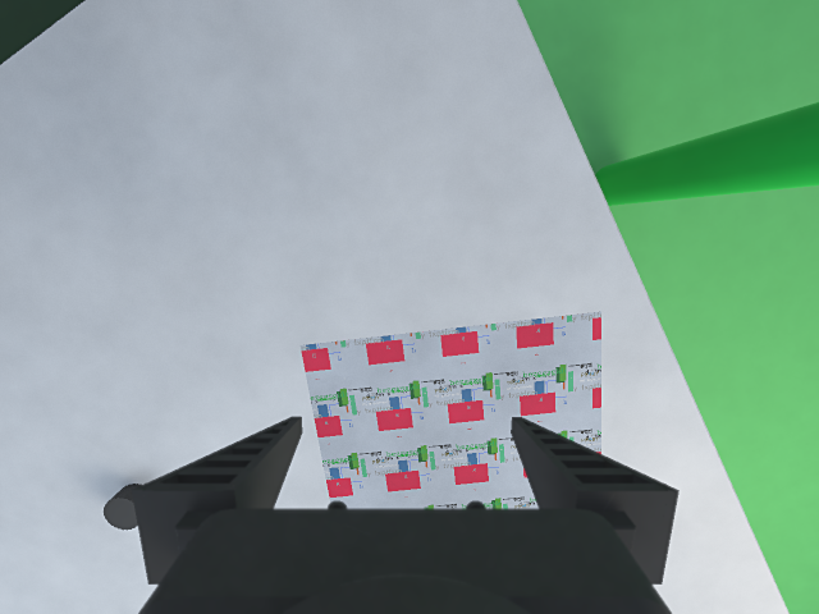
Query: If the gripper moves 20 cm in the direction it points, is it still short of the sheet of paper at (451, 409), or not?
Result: nope
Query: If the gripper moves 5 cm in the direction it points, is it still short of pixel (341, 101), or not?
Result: yep
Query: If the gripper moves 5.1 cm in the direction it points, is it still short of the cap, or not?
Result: yep
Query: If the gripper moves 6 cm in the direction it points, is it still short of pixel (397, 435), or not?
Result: yep
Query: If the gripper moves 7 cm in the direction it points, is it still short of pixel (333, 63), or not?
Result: yep
